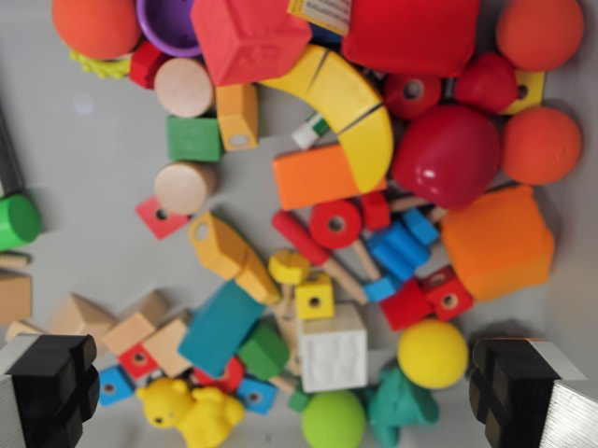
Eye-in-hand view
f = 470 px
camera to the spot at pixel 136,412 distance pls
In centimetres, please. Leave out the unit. 49.8
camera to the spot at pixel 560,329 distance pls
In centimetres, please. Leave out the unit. 43.6
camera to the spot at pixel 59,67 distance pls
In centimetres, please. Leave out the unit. 39.0
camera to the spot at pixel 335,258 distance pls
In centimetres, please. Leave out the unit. 43.9
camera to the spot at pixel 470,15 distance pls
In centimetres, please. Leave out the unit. 33.3
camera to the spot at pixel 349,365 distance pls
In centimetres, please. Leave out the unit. 41.6
